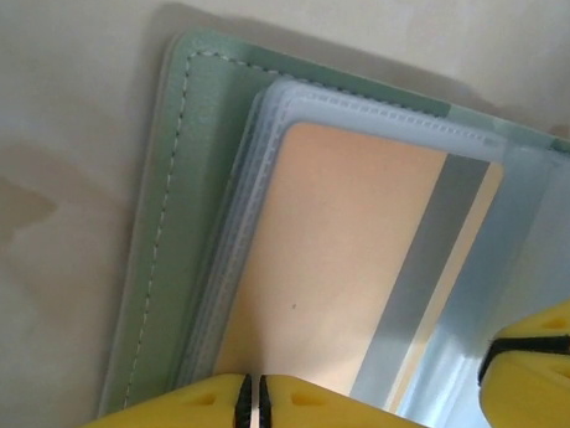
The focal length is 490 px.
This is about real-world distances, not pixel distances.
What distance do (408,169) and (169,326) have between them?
0.171ft

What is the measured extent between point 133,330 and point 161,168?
0.098 ft

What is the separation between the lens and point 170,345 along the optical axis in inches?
3.47

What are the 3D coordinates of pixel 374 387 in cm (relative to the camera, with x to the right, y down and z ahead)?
(2.1, 4.0, 11.4)

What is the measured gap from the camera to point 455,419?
0.479 feet

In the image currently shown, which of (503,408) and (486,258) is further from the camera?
(486,258)

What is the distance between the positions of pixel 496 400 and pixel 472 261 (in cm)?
3.4

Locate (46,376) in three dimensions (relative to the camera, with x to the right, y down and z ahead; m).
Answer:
(-0.041, 0.028, 0.080)

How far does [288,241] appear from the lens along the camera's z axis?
0.085 m

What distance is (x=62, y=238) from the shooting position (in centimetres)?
7.3

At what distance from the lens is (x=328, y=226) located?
0.288 ft

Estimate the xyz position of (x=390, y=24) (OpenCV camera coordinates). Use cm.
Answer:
(2.0, -3.5, 9.3)

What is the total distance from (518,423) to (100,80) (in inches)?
3.95

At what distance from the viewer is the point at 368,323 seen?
0.339 ft

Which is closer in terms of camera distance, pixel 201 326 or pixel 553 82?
pixel 201 326

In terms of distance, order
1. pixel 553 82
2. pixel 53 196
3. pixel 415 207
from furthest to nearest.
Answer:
pixel 553 82 → pixel 415 207 → pixel 53 196

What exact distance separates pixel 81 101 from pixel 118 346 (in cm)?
4.3

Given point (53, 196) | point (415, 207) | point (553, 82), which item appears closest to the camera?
point (53, 196)

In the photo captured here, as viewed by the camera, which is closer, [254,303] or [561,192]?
[254,303]

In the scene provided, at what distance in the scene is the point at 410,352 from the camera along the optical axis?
4.53 inches

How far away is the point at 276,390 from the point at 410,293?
1.55 inches

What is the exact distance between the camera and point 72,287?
0.252 feet

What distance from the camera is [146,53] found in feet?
0.233
